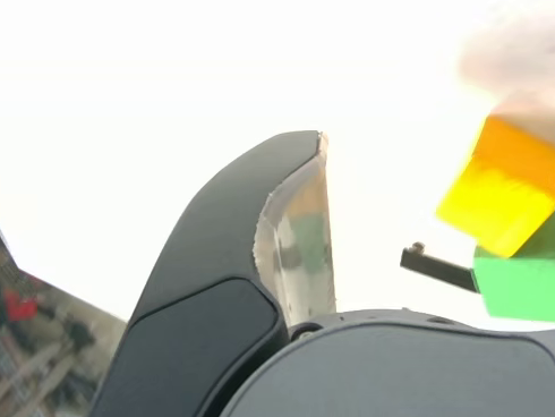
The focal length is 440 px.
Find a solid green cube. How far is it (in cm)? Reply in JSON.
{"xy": [527, 286], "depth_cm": 20.5}
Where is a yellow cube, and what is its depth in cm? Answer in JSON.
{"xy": [506, 192], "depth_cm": 18.1}
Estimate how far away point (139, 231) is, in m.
0.43
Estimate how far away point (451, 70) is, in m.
0.21
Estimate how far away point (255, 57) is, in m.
0.25
